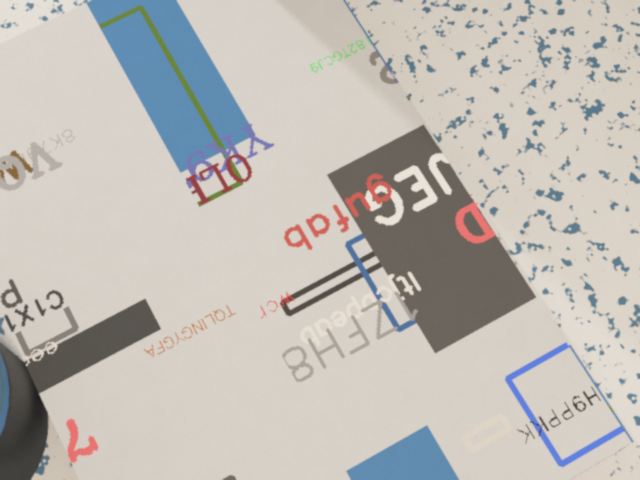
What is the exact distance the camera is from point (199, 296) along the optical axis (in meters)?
0.339

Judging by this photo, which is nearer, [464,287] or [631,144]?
[464,287]

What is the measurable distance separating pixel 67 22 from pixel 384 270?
0.460ft

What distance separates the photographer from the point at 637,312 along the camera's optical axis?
34.9cm

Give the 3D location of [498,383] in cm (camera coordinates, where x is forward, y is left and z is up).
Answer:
(32.7, -5.4, -4.3)

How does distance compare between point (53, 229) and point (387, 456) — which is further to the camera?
point (53, 229)

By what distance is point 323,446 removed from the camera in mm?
322

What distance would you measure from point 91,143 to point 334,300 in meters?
0.097

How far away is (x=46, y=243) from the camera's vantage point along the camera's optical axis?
0.346 meters

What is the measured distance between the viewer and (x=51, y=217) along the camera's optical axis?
349 mm

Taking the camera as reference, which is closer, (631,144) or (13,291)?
(13,291)

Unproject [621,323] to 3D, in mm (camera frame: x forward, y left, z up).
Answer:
(348, -97, -27)

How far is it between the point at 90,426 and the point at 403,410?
0.094 m

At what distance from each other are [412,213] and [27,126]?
0.131 m

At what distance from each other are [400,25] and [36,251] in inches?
5.87

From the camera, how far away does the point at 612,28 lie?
38.5 cm

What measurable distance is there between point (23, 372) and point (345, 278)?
10.2 cm

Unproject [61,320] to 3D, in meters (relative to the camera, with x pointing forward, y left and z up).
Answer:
(0.337, 0.080, -0.025)

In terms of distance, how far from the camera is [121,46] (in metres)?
0.370

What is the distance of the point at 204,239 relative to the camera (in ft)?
1.132

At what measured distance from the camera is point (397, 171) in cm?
35.2
